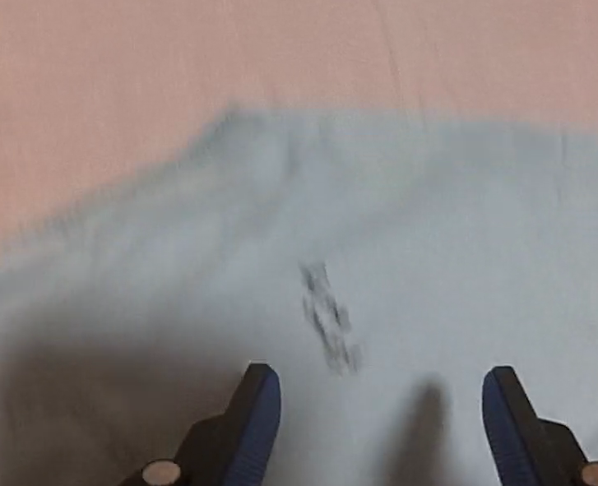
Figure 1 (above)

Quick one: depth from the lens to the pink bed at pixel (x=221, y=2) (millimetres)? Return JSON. {"result_mm": 203}
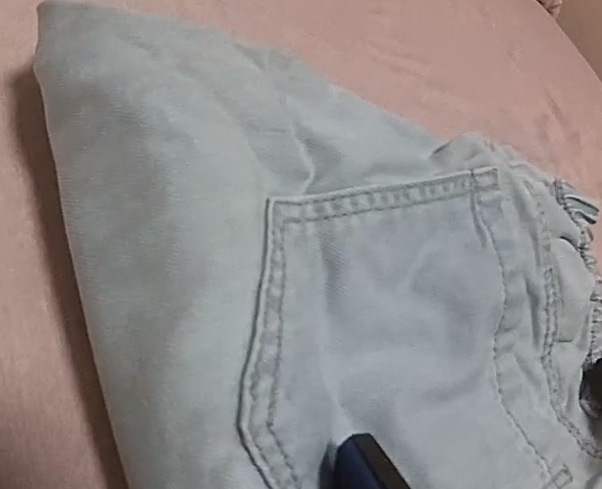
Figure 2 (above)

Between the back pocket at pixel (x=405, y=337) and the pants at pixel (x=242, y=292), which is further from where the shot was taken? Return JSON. {"result": "back pocket"}
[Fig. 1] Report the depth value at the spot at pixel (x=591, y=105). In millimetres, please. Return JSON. {"result_mm": 228}
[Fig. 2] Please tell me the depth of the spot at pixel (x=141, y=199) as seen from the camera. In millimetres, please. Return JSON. {"result_mm": 116}
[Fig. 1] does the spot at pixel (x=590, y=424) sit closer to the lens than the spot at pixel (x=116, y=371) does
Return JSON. {"result": false}
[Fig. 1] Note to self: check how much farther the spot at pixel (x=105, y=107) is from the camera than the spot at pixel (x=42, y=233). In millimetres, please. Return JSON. {"result_mm": 30}
